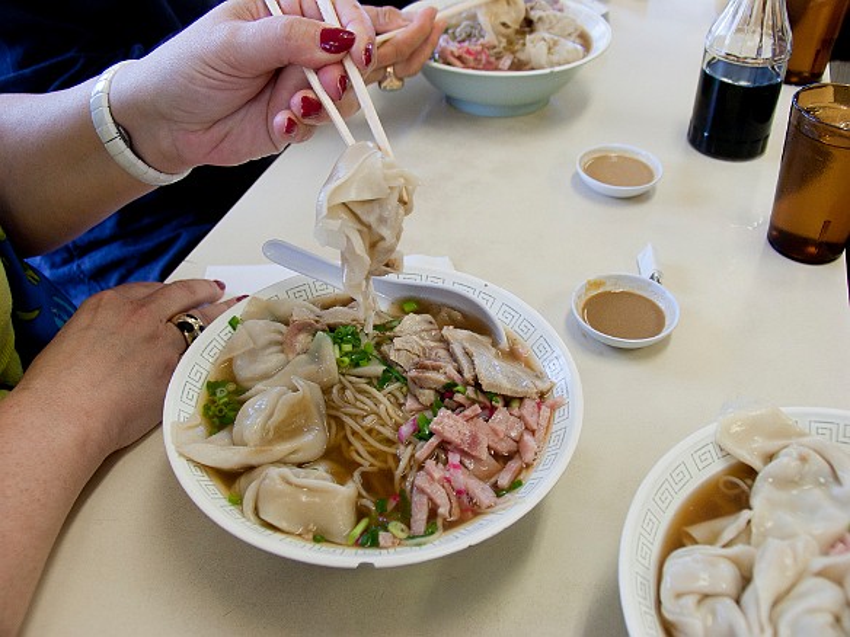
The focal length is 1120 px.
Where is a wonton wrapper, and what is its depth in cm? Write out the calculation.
Location: (364, 217)
Endpoints: (367, 141), (367, 325)
Size in the image = 325 − 141 = 184 px
True size ≈ 8.9 cm
Depth = focal length × true size ÷ size in the image = 1120 × 8.9 ÷ 184 = 54.2 cm
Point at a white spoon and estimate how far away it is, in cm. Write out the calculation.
Location: (384, 285)
Endpoints: (262, 247), (504, 329)
Size in the image = √((504 − 262)² + (329 − 247)²) = 256 px
True size ≈ 13.9 cm
Depth = focal length × true size ÷ size in the image = 1120 × 13.9 ÷ 256 = 60.8 cm
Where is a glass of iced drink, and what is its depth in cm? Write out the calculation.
Location: (814, 178)
Endpoints: (805, 262), (824, 85)
Size in the image = √((824 − 805)² + (262 − 85)²) = 178 px
True size ≈ 10.6 cm
Depth = focal length × true size ÷ size in the image = 1120 × 10.6 ÷ 178 = 66.7 cm
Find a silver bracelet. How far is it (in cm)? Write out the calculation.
Location: (120, 135)
Endpoints: (95, 83), (152, 185)
Size in the image = √((152 − 95)² + (185 − 83)²) = 117 px
True size ≈ 6.6 cm
Depth = focal length × true size ÷ size in the image = 1120 × 6.6 ÷ 117 = 63.2 cm
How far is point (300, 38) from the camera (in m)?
0.590
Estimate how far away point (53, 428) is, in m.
0.524
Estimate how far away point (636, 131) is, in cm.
81.7
